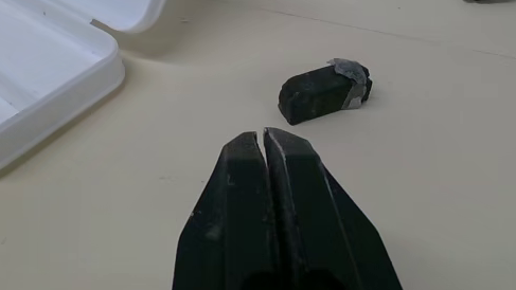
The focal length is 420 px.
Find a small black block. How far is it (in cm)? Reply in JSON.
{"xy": [324, 89], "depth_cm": 18.4}
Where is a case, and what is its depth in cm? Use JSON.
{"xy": [27, 4], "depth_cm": 24.2}
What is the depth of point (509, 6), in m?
0.256
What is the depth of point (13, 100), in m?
0.188
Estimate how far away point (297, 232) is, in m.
0.063
